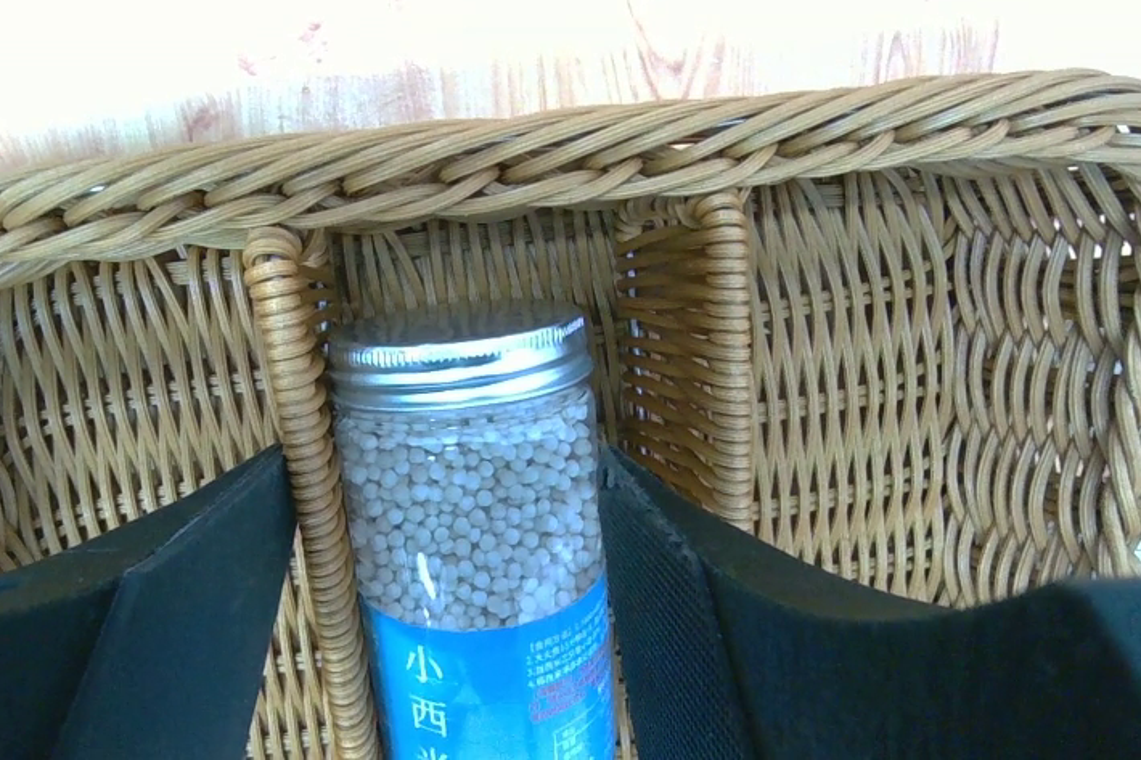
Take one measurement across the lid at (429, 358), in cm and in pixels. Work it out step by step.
Real size ≈ 5.0 cm
Edges: (331, 369), (587, 341)
Size in the image = √((587 - 331)² + (369 - 341)²) = 258 px
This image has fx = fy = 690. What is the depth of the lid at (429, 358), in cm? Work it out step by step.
Depth = focal length · real size / size in the image = 690 · 5.0 / 258 = 13.4 cm
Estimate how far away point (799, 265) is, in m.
0.191
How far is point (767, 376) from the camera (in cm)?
19.6
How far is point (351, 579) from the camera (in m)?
0.145
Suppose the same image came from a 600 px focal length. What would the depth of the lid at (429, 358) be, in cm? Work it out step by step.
Depth = focal length · real size / size in the image = 600 · 5.0 / 258 = 11.6 cm
